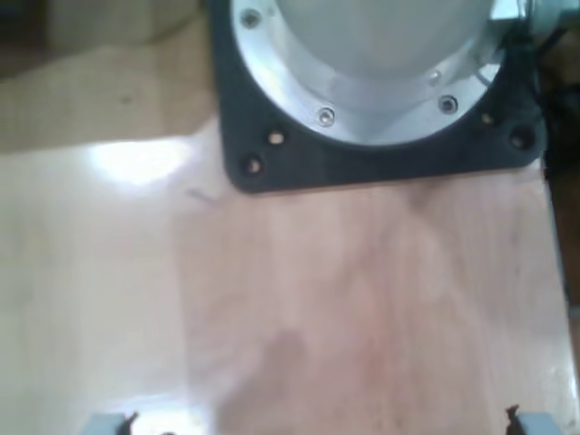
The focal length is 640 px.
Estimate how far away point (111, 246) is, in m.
0.282
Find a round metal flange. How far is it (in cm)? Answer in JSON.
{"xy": [363, 110], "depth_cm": 25.1}
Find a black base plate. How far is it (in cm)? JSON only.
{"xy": [309, 161], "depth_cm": 28.6}
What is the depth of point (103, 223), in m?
0.283
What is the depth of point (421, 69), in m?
0.214
